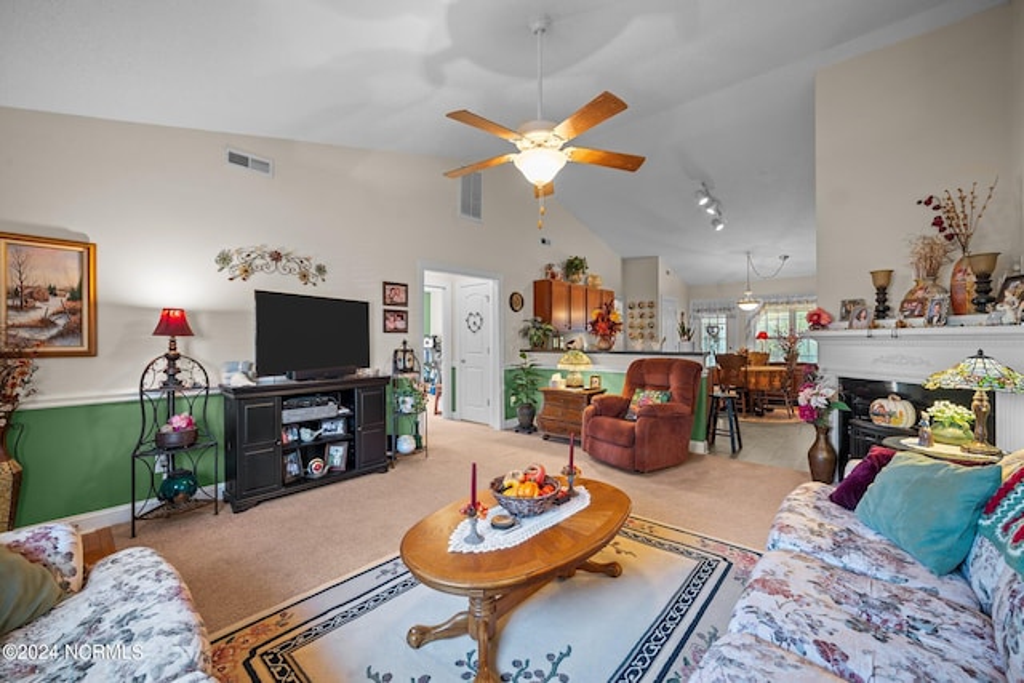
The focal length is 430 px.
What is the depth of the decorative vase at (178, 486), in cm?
308.4
